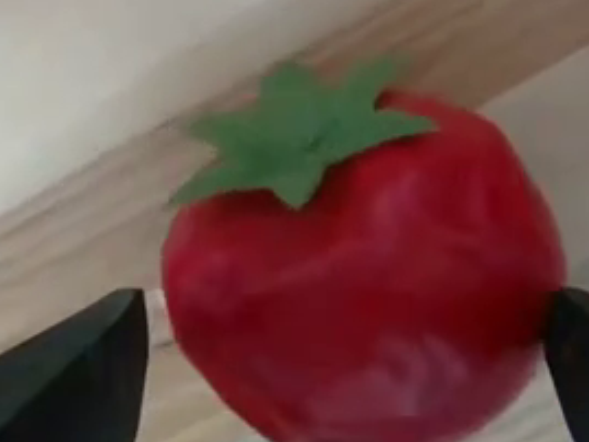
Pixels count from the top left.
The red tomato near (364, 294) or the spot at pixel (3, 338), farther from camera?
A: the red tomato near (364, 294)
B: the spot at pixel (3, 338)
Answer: B
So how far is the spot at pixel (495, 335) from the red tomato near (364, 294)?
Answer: 22 mm
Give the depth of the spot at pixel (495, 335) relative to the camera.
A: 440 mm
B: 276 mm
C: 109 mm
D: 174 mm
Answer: C
